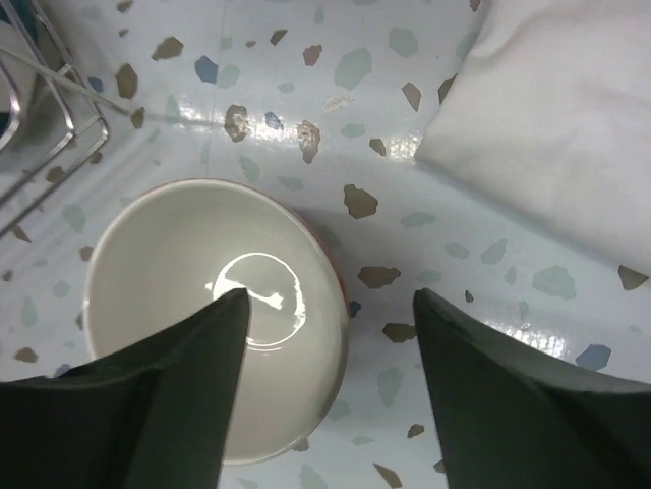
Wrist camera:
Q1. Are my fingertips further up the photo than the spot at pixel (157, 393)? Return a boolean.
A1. true

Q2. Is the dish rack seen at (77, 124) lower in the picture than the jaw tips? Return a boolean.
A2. false

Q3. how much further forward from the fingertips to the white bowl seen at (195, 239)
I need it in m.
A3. 0.05 m

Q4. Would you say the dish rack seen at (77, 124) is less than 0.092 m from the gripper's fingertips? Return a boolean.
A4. false

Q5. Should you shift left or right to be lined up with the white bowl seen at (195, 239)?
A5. left

